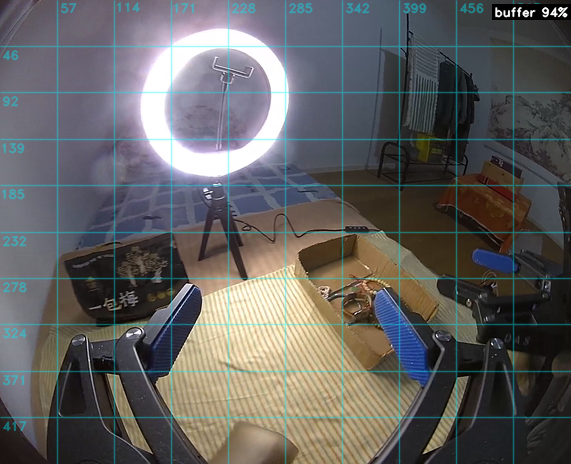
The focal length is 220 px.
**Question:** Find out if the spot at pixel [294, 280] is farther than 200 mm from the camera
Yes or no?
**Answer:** Yes

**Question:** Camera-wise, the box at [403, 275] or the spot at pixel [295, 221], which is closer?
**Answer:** The box at [403, 275]

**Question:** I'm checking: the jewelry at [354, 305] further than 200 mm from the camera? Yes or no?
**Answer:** Yes

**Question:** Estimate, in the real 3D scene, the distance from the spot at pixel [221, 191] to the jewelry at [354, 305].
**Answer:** About 334 mm

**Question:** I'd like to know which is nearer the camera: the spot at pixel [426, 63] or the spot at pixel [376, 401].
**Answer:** The spot at pixel [376, 401]

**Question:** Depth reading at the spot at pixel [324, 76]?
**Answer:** About 1516 mm

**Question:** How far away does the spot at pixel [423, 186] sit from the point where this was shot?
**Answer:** About 1882 mm

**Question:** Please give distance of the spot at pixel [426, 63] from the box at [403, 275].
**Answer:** About 2094 mm

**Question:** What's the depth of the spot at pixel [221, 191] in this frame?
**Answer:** About 406 mm

